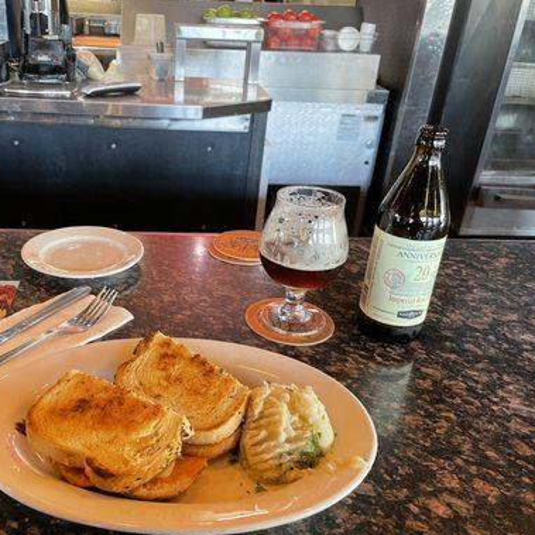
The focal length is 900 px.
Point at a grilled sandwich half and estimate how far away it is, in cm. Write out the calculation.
Pixel: (112, 438)
Endpoints: (31, 407), (196, 475)
Size in the image = √((196 - 31)² + (475 - 407)²) = 178 px
True size ≈ 13.5 cm
Distance = focal length × true size / size in the image = 900 × 13.5 / 178 = 68.3 cm
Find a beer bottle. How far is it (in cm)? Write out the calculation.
Pixel: (407, 244)
Endpoints: (387, 340), (435, 126)
Size in the image = √((435 - 387)² + (340 - 126)²) = 219 px
True size ≈ 20.5 cm
Distance = focal length × true size / size in the image = 900 × 20.5 / 219 = 84.2 cm
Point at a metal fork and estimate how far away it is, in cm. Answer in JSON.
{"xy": [40, 339], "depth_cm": 84.9}
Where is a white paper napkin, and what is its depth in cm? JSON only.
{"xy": [28, 335], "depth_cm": 86.2}
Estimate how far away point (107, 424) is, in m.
0.684
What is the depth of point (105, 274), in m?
0.968
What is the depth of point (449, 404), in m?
0.793
